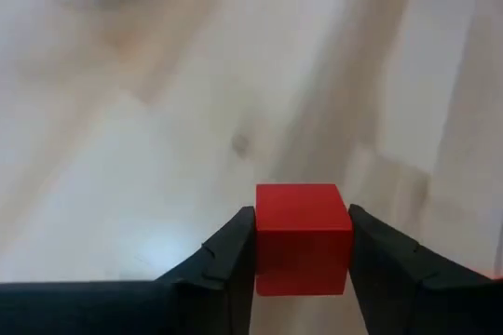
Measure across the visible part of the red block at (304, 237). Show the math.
Real size ≈ 3.8 cm
Edges: (304, 184), (304, 294)
Apparent size = 294 - 184 = 110 px
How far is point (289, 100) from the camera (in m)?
0.17
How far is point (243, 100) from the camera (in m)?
0.16
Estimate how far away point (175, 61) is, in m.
0.17
